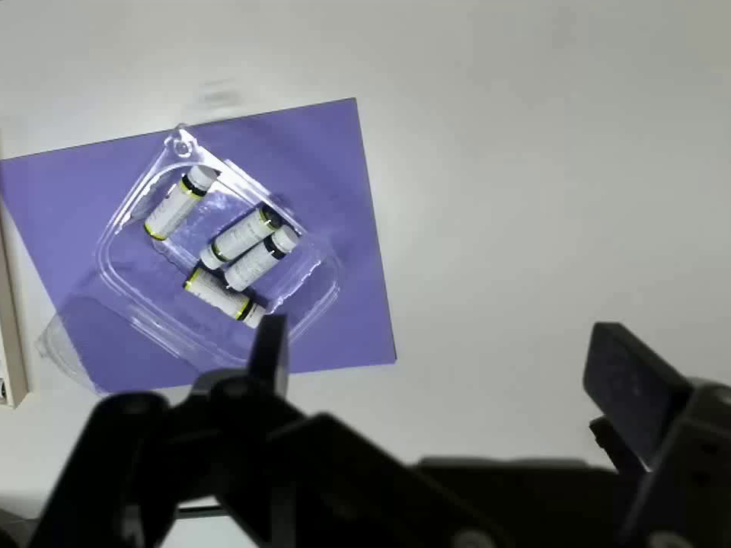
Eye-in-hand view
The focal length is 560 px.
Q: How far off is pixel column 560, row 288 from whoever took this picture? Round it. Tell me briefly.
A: Seen from the camera, pixel column 560, row 288 lies at a depth of 53 cm.
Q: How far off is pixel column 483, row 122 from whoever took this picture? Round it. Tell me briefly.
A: Seen from the camera, pixel column 483, row 122 lies at a depth of 46 cm.
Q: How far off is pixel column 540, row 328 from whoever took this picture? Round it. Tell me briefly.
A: Seen from the camera, pixel column 540, row 328 lies at a depth of 55 cm.
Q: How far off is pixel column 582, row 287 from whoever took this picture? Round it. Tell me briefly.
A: Seen from the camera, pixel column 582, row 287 lies at a depth of 53 cm.
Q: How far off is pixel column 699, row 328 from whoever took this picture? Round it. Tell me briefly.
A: Seen from the camera, pixel column 699, row 328 lies at a depth of 55 cm.
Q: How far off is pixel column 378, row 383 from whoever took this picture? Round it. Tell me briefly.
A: Seen from the camera, pixel column 378, row 383 lies at a depth of 58 cm.
